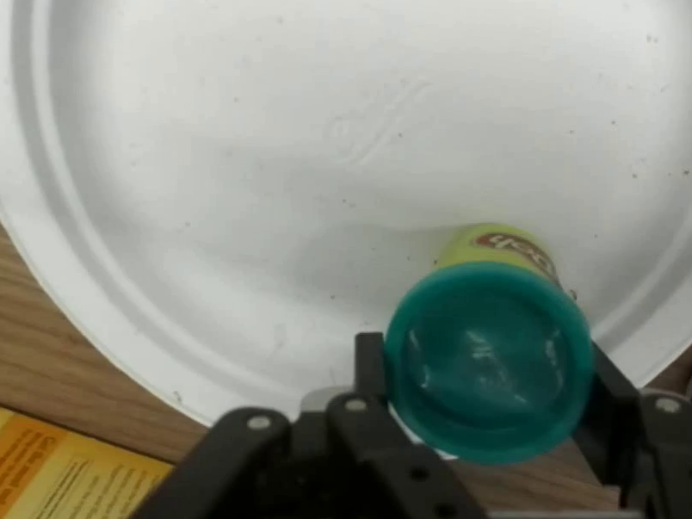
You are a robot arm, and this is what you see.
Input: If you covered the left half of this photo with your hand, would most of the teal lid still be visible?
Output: yes
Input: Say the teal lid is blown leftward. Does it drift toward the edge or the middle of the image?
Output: the middle
